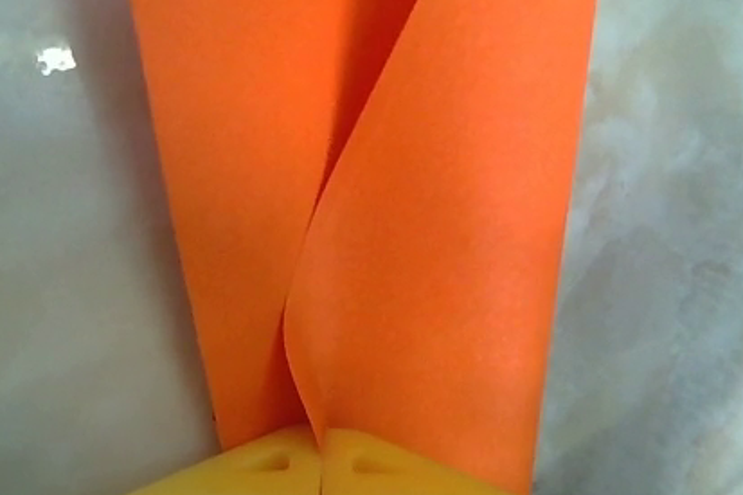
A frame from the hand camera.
Question for the scene: gripper goes 0.023 m ahead in its facing direction — is the orange paper plane at pixel (x=445, y=218) still beyond it? Return a boolean.
false
gripper axis vs the orange paper plane at pixel (x=445, y=218): inside 0.049 m? Return a boolean.
true
